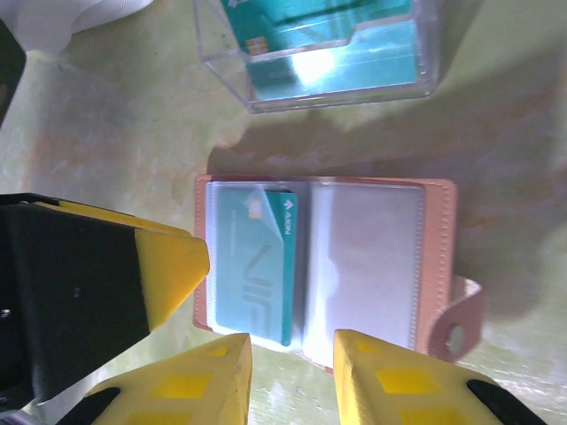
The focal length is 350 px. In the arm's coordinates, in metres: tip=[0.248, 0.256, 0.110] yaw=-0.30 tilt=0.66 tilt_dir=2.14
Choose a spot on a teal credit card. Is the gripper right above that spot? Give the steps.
Teal credit card: at (257, 219)
Spot straight below the gripper: (380, 283)
Offset right in the image: about -0.068 m
Offset up in the image: about 0.031 m
Image right, in the arm's axes = (cos(yaw), sin(yaw)) = (cos(-0.30), sin(-0.30)) = (0.955, -0.296)
Image up, in the arm's axes = (-sin(yaw), cos(yaw)) = (0.296, 0.955)
Move = offset right * image right + offset up * image up = -0.068 * (0.955, -0.296) + 0.031 * (0.296, 0.955) = (-0.056, 0.050) m
Target = tip + move = (0.248, 0.256) + (-0.056, 0.050) = (0.192, 0.306) m
Distance to move = sqrt((-0.056)^2 + 0.050^2) = 0.075 m
Lined up (within 0.02 m)? 0.075 >= 0.02, so no
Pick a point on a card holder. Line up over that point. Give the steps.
Card holder: at (375, 243)
Spot straight below the gripper: (380, 283)
Offset right in the image: about -0.002 m
Offset up in the image: about 0.019 m
Image right, in the arm's axes = (cos(yaw), sin(yaw)) = (cos(-0.30), sin(-0.30)) = (0.955, -0.296)
Image up, in the arm's axes = (-sin(yaw), cos(yaw)) = (0.296, 0.955)
Move = offset right * image right + offset up * image up = -0.002 * (0.955, -0.296) + 0.019 * (0.296, 0.955) = (0.004, 0.019) m
Target = tip + move = (0.248, 0.256) + (0.004, 0.019) = (0.252, 0.275) m
Distance to move = sqrt(0.004^2 + 0.019^2) = 0.019 m
Already lined up (within 0.02 m)? 0.019 < 0.02, so yes
